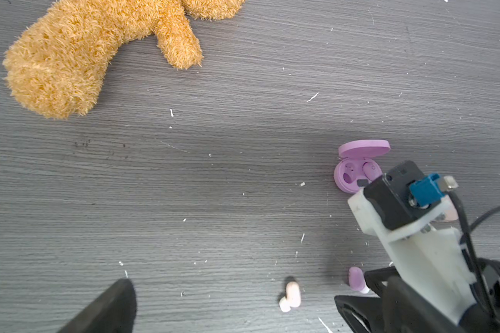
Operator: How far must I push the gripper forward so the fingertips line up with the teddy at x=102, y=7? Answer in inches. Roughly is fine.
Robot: 10 in
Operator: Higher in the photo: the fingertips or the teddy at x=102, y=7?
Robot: the teddy at x=102, y=7
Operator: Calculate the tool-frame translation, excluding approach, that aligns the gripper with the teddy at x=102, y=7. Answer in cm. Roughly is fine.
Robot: left 16 cm, then up 9 cm
